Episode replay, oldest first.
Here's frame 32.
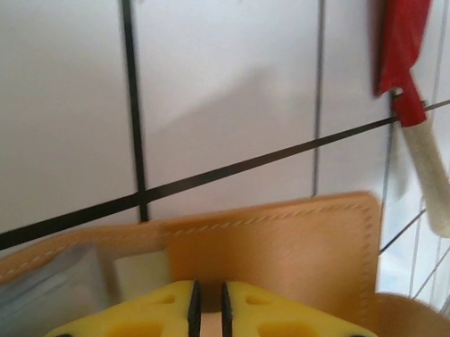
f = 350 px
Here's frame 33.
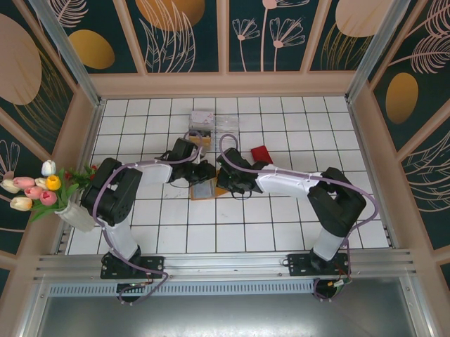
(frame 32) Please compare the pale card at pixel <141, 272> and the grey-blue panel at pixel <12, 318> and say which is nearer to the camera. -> Looks like the grey-blue panel.
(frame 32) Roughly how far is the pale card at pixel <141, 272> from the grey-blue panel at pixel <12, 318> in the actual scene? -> I get 34mm.
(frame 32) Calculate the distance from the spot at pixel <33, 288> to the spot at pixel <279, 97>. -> About 108mm apart.
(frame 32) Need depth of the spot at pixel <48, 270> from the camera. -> 83mm, roughly.
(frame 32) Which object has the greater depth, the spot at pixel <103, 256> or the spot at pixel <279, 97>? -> The spot at pixel <279, 97>, I'd say.
